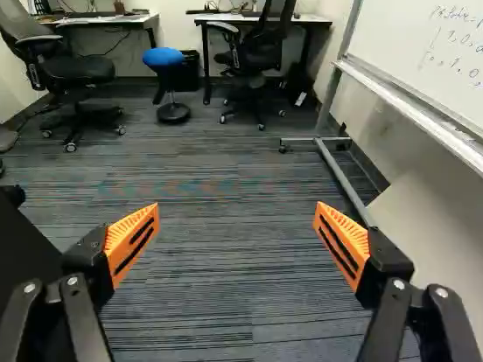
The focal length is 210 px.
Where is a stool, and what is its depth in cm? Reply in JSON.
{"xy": [163, 59], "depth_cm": 158.0}
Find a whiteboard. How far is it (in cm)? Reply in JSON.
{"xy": [429, 29], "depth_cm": 69.6}
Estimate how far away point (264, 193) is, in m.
1.336
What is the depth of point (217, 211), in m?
1.231
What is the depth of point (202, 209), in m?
1.240
